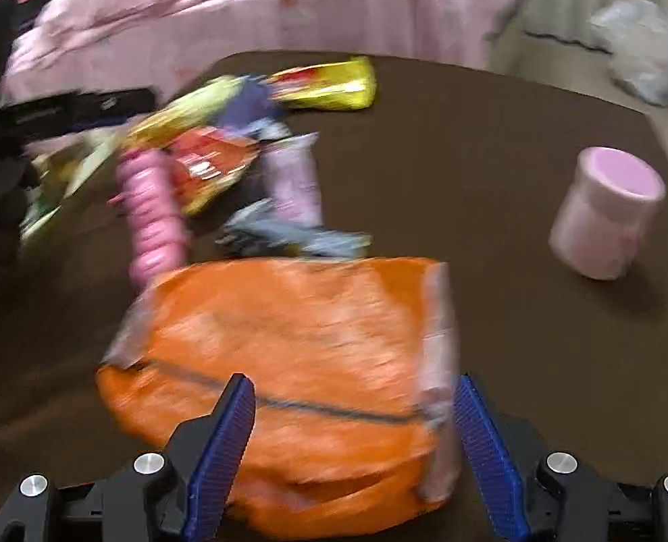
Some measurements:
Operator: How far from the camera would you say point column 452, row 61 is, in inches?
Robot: 22.7 in
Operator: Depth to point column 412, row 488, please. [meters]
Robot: 0.124 m
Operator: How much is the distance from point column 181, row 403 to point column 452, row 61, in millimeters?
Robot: 620 mm
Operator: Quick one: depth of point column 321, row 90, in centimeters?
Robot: 37.2 cm
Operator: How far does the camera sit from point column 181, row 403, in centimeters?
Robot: 14.9 cm
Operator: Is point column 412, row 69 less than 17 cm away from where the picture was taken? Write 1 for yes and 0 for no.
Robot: 0
